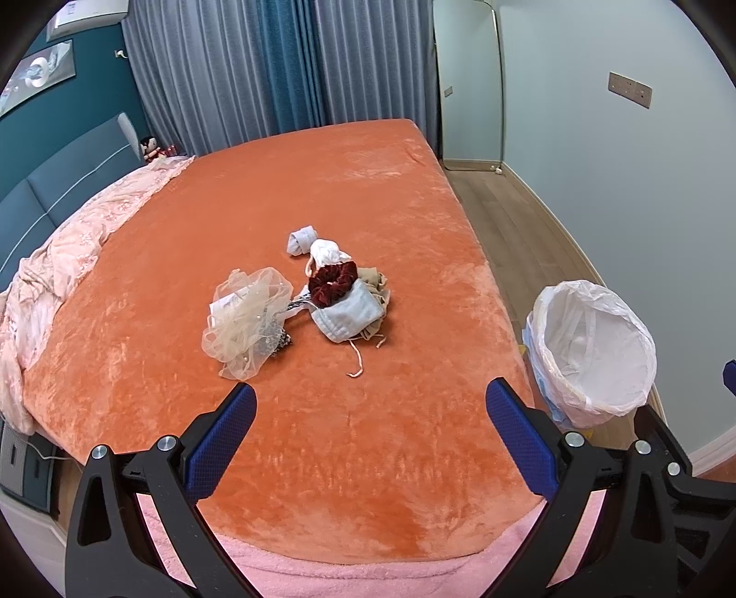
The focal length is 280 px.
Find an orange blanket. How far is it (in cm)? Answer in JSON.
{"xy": [368, 184], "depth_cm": 77.1}
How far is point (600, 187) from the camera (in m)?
0.876
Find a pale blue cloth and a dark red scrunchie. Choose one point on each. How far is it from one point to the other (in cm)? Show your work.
Pale blue cloth: pixel (352, 318), depth ≈ 39.4 cm
Dark red scrunchie: pixel (332, 283), depth ≈ 42.1 cm
Offset in the image plane ≈ 5.8 cm
Depth offset = 42.1 - 39.4 = 2.7 cm
Distance = √(offset in the image plane² + depth offset²) = √(5.8² + 2.7²) = 6.4 cm
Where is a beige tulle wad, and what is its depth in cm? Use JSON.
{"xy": [246, 318], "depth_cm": 39.9}
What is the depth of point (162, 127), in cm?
159.1
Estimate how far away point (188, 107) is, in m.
1.514
